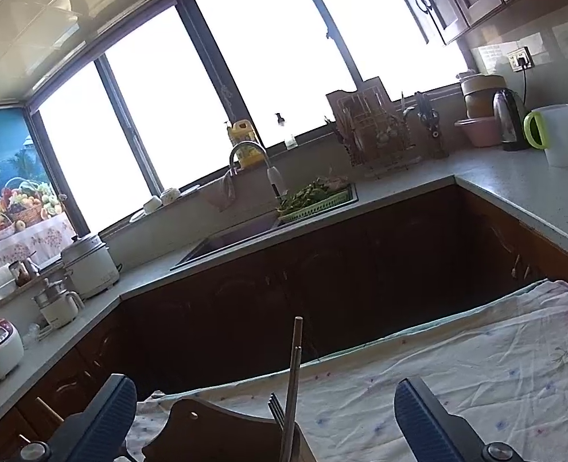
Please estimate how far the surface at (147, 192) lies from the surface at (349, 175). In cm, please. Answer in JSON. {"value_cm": 124}
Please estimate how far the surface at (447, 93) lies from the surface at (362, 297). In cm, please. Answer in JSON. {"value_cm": 106}
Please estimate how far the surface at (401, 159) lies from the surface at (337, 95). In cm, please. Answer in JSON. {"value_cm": 41}
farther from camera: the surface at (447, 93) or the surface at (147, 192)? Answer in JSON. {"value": "surface at (147, 192)"}
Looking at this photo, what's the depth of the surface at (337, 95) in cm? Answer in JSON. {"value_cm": 152}
